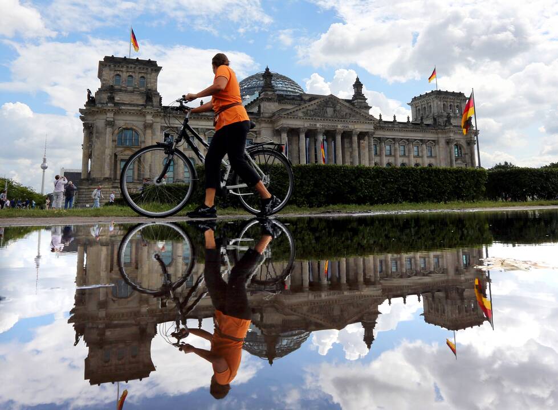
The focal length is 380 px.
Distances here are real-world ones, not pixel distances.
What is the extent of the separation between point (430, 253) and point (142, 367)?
263 centimetres

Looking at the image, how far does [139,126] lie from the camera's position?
45.2 metres

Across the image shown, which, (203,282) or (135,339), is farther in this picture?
(203,282)

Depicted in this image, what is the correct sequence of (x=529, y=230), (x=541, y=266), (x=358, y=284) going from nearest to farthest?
(x=358, y=284) → (x=541, y=266) → (x=529, y=230)

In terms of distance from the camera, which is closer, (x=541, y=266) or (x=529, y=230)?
(x=541, y=266)

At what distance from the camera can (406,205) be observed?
18516 mm

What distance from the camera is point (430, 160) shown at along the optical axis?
199ft

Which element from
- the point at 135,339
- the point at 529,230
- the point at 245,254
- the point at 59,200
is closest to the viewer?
the point at 135,339

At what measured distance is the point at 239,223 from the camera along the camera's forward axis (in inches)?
257

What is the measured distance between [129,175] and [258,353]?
5366 mm

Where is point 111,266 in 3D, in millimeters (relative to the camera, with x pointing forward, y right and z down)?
(2615, -1140, 422)

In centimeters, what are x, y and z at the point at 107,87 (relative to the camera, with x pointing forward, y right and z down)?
(4581, -2052, -1401)

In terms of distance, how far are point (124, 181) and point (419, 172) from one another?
17613 mm

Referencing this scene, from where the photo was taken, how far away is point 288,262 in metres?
2.74

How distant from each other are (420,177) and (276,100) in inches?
1370

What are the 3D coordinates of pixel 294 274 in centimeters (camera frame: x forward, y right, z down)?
(229, 10, 42)

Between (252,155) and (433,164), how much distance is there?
6021 centimetres

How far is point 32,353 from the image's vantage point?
117 centimetres

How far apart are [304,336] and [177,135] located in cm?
493

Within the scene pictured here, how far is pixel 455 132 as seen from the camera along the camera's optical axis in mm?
60594

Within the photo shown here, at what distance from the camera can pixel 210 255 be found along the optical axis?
304 cm

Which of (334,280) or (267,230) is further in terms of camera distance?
(267,230)

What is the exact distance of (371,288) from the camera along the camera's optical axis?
6.42ft
